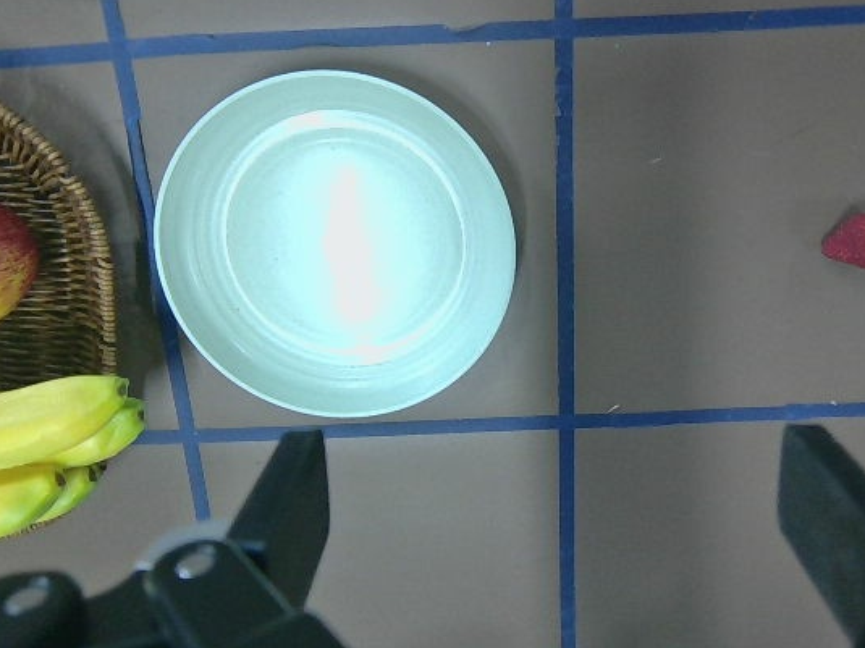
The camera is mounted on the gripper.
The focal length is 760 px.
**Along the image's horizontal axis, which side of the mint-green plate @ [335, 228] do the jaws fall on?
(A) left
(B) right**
(B) right

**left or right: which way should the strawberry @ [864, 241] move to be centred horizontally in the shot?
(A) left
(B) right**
(A) left

